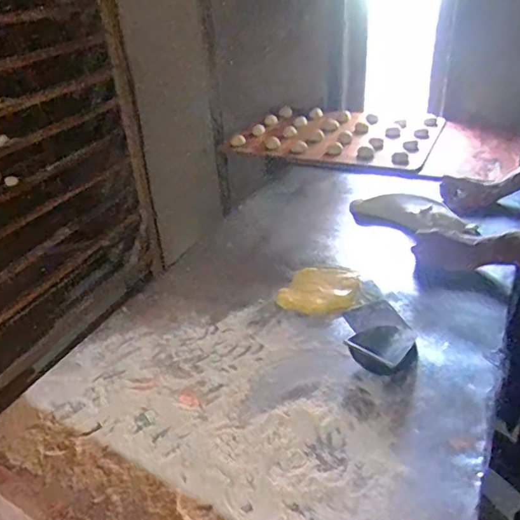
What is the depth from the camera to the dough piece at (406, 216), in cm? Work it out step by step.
Edges: (351, 202), (480, 234)
Physical size across the line of sight ≈ 29.4 cm
Apparent size = √((480 − 351)² + (234 − 202)²) = 133 px
Focal length ≈ 500 px
Depth = focal length × physical size ÷ apparent size = 500 × 29.4 ÷ 133 = 110.5 cm
